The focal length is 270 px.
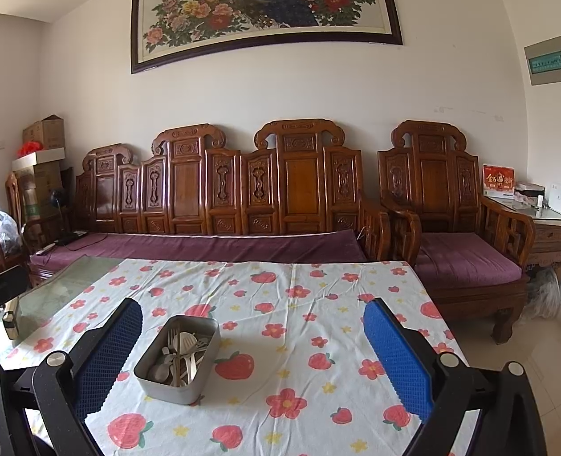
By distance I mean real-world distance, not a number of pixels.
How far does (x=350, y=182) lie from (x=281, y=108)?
58.9 centimetres

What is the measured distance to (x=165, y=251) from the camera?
4.498 feet

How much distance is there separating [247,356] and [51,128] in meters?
2.353

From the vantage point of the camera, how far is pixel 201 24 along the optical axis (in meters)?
1.369

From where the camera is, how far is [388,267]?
0.875 metres

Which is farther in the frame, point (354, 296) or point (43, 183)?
point (43, 183)

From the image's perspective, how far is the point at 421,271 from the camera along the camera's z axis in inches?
39.01

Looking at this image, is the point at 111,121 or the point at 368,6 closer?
the point at 368,6

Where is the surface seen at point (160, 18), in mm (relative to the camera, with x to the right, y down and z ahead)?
(-796, -1479, 1361)

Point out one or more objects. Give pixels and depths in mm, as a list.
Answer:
- grey metal tin (165,387): 376 mm
- flowered tablecloth (299,415): 380 mm

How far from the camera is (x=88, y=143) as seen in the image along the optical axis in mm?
1717

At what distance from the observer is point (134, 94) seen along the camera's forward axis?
1.575 m

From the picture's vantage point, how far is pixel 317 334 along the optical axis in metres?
0.589

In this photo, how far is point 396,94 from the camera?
1.401m

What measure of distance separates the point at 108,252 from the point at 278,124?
123.8cm

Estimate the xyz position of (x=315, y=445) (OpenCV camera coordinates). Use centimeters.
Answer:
(6.4, 33.1, 32.1)

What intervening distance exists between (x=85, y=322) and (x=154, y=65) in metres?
1.679

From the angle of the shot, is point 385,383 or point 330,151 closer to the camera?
point 385,383
